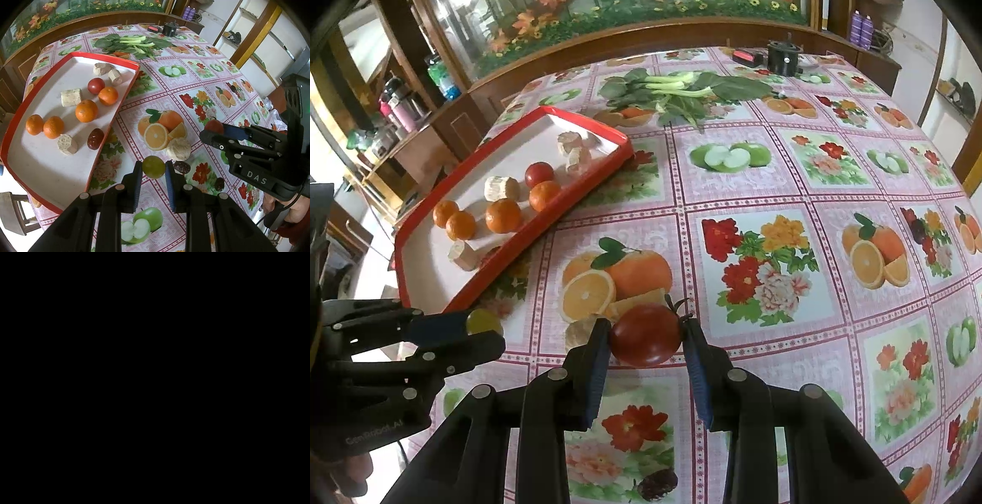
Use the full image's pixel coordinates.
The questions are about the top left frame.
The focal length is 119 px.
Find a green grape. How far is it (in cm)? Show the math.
Position in the image: (153, 167)
Opposite edges: (146, 176), (160, 158)
Span in pixels = √((160 − 146)² + (176 − 158)²) = 23 px
Real span ≈ 2.2 cm
Distance = focal length × real span ÷ span in pixels = 119 × 2.2 ÷ 23 = 11.4 cm
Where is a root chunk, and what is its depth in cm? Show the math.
Position in the image: (178, 148)
Opposite edges: (167, 155), (190, 143)
Span in pixels = √((190 − 167)² + (155 − 143)²) = 26 px
Real span ≈ 3.7 cm
Distance = focal length × real span ÷ span in pixels = 119 × 3.7 ÷ 26 = 16.9 cm
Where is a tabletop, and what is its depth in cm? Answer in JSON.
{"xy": [193, 83], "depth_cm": 27.8}
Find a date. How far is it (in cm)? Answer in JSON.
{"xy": [181, 167], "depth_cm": 16.9}
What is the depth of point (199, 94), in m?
0.265
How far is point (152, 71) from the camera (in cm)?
26.1
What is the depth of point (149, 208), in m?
0.148
